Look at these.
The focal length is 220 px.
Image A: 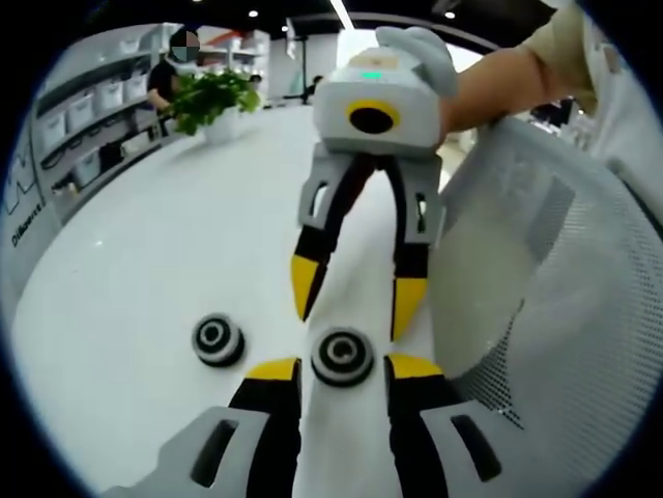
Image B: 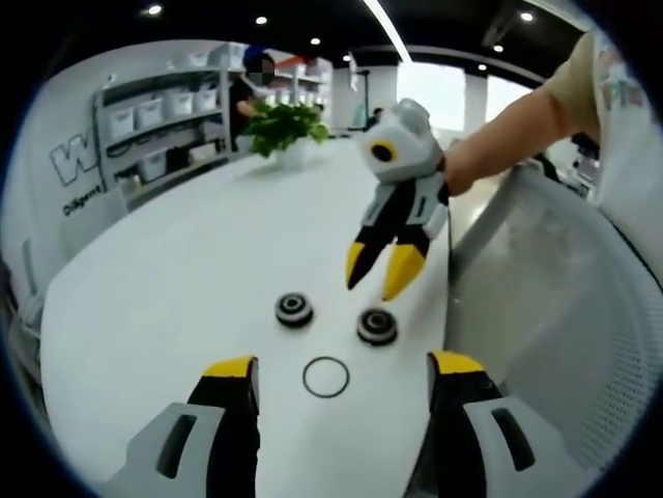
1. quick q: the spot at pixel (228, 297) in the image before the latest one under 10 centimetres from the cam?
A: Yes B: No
B
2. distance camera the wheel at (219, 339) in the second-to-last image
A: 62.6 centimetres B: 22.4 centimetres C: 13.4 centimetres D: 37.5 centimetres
C
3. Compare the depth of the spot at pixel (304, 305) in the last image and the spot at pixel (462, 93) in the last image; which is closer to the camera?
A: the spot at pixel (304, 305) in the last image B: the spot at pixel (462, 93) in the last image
A
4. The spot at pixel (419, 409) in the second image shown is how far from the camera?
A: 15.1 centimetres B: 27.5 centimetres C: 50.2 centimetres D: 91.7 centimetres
A
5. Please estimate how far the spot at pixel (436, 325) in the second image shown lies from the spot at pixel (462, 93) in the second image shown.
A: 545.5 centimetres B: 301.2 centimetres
A
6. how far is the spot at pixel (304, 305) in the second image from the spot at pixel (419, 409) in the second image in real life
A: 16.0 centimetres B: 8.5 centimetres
A
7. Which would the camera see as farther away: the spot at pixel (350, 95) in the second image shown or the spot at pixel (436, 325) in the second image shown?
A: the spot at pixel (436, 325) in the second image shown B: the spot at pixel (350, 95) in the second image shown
B
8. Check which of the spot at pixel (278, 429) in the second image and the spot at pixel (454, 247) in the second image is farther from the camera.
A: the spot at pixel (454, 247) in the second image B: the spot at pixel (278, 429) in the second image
A
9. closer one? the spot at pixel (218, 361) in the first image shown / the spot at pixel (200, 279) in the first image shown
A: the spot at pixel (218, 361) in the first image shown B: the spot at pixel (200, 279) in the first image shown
A
